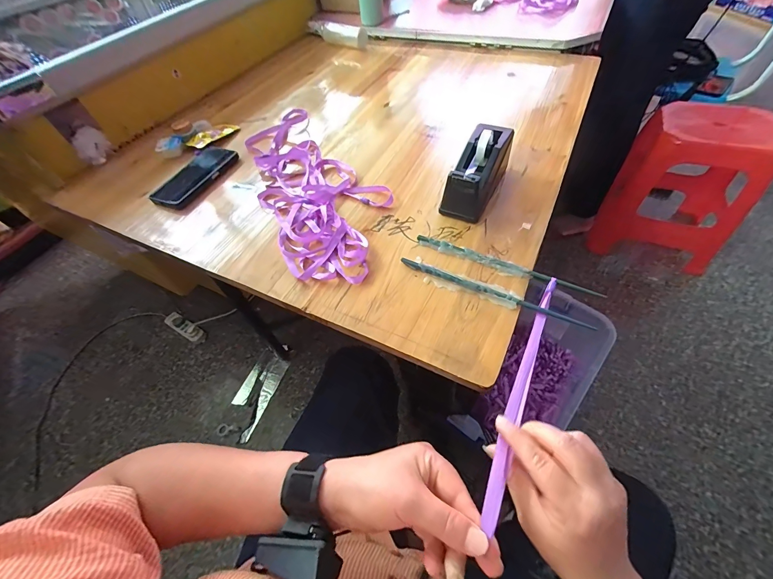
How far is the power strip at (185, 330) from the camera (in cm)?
125.4
